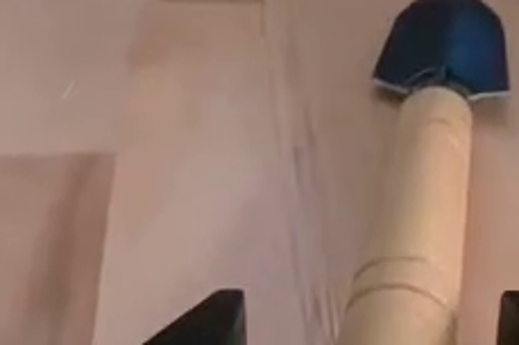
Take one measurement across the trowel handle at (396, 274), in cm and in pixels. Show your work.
Physical size ≈ 1.7 cm
Opposite edges: (359, 271), (460, 280)
Size in pixels = sqrt((460 - 359)^2 + (280 - 271)^2) = 101 px
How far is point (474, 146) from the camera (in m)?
0.187
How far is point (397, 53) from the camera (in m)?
0.201
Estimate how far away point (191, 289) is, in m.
0.145
